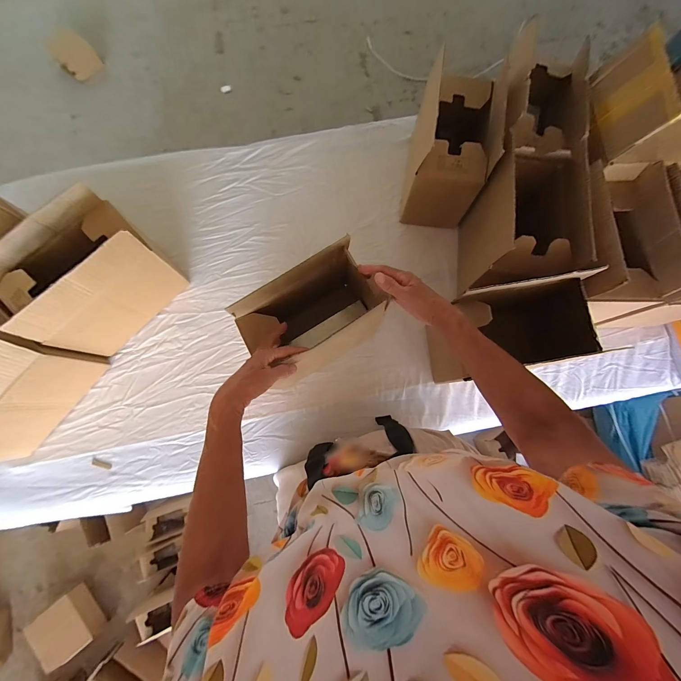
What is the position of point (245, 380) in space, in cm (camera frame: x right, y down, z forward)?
(-12.2, 5.1, 38.8)

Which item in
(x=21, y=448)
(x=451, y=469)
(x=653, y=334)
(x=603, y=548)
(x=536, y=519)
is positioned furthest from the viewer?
(x=653, y=334)

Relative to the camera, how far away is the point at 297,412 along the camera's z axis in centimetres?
63.3

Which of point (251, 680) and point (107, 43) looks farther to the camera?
point (107, 43)

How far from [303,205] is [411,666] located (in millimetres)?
761

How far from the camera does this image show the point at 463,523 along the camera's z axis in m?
0.202

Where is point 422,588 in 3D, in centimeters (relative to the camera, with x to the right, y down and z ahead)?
(4.7, 14.4, 17.5)

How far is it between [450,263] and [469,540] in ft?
2.081

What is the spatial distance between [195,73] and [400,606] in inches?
92.79

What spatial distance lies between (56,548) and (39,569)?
0.254 ft

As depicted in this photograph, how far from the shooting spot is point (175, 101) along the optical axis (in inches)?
63.59

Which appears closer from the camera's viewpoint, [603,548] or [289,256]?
[603,548]

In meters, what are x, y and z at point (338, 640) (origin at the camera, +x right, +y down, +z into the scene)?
(-0.001, 0.167, 0.167)

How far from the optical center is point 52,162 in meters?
1.523

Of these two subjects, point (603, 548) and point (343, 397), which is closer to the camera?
point (603, 548)

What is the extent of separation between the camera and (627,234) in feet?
1.919

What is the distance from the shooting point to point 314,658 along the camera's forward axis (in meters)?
0.169

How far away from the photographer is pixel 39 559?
1136 mm

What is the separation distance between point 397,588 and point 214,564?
0.214m

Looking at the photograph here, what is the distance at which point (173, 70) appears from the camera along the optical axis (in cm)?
169.0

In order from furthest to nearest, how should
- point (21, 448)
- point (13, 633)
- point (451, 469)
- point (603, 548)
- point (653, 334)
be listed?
point (13, 633) → point (653, 334) → point (21, 448) → point (451, 469) → point (603, 548)

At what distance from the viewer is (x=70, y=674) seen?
1.021 meters

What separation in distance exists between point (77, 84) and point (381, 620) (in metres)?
2.572
